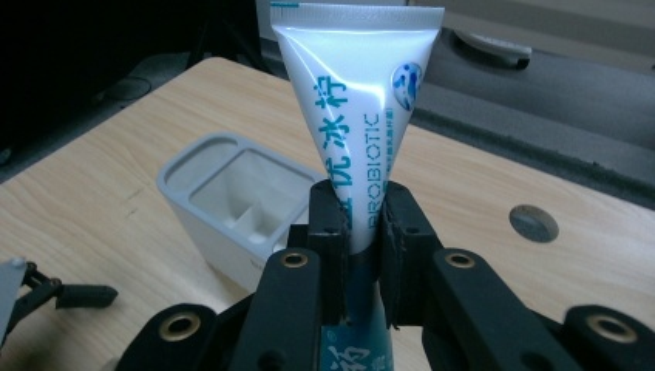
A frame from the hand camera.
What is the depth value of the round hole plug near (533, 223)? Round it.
37 centimetres.
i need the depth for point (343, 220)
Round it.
8 centimetres.
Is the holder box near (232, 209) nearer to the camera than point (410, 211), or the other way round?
Point (410, 211).
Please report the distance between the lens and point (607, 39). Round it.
103 centimetres.
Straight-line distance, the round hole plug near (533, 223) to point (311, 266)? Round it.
38 centimetres.
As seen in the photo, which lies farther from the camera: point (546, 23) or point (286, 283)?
Point (546, 23).
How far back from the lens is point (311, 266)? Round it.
7 centimetres.
